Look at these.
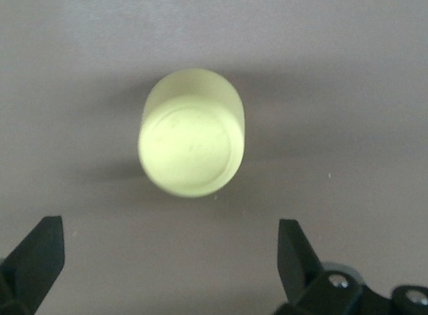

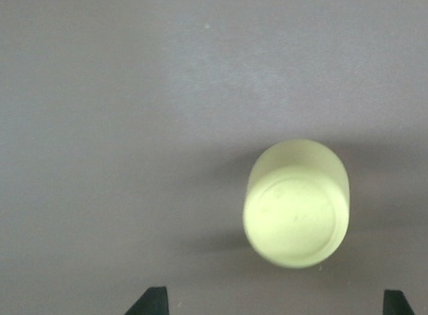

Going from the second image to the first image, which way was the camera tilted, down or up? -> down
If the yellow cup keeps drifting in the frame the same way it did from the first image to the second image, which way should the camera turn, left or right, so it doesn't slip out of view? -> right
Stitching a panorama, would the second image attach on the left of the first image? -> yes
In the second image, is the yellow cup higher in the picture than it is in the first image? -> no
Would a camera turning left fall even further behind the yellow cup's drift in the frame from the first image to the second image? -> yes
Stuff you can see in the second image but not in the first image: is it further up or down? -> up
